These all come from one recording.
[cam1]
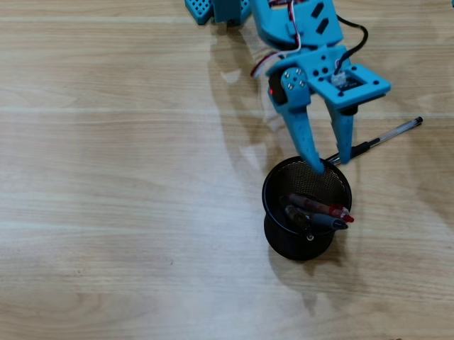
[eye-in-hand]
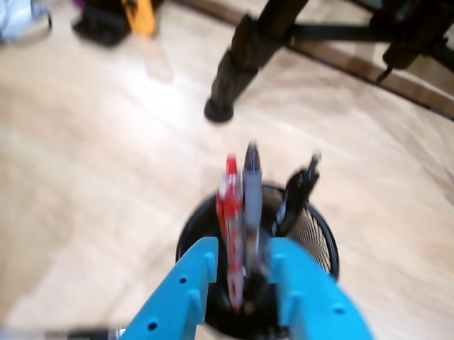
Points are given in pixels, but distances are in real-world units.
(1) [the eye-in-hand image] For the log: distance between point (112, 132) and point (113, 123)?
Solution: Roughly 1.4 cm.
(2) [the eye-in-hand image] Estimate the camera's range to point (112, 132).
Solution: Roughly 32.2 cm from the viewpoint.
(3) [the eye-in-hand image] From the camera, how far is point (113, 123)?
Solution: I'd estimate 32.7 cm.
